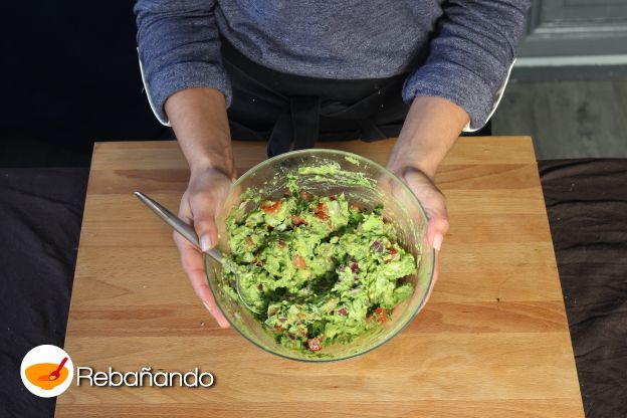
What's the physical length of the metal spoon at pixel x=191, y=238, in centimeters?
Estimated 18.1 cm.
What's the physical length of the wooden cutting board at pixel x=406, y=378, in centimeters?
Estimated 55.6 cm.
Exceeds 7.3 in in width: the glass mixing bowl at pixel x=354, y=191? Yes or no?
Yes
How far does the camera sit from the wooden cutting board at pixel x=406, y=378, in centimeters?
Roughly 110.2 cm.
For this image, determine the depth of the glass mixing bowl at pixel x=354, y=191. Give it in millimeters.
Roughly 1134 mm.
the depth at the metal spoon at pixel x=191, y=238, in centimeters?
Around 105.0 cm.
